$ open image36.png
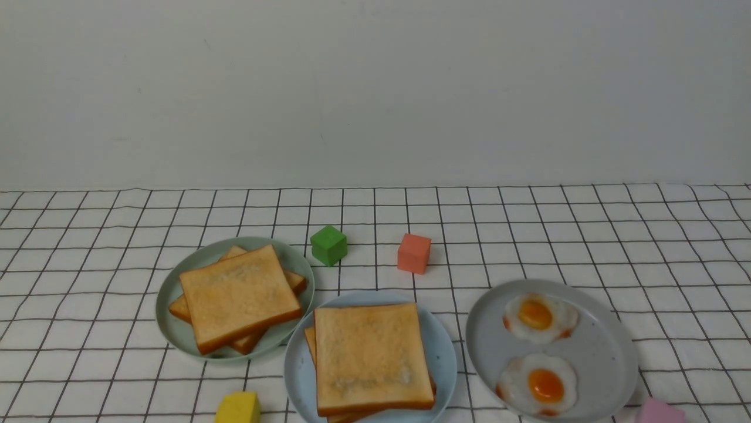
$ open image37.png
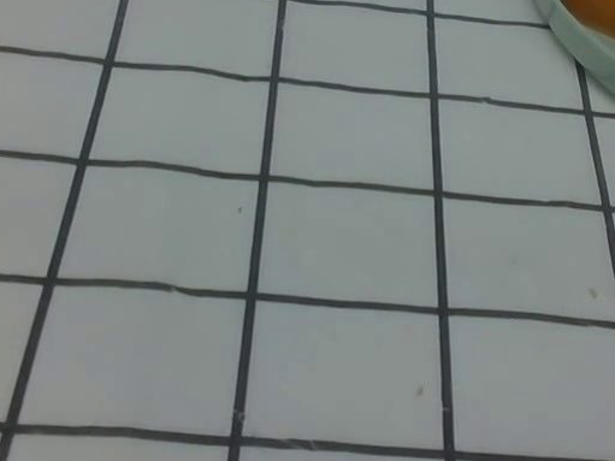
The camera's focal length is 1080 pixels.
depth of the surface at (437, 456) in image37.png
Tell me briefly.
Somewhere near 23.6 cm.
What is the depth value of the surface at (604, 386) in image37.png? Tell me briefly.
Roughly 25.1 cm from the viewpoint.
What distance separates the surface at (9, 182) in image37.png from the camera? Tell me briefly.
Looks like 27.5 cm.
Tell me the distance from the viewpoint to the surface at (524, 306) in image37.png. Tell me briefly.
26.5 cm from the camera.
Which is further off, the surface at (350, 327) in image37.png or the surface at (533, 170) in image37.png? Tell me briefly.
The surface at (533, 170) in image37.png is farther.
